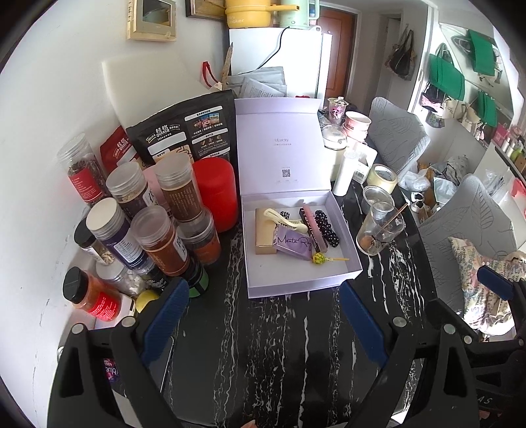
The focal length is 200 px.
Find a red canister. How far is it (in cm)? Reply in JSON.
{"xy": [215, 194], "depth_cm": 37.2}
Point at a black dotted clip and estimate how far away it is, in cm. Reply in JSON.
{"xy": [327, 227], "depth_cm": 44.7}
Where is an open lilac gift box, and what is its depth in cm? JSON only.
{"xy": [329, 283], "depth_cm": 36.9}
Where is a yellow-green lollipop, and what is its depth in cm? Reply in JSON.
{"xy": [320, 258], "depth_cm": 40.1}
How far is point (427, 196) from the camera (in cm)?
142.2
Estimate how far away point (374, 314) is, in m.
0.07
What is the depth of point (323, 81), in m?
0.85
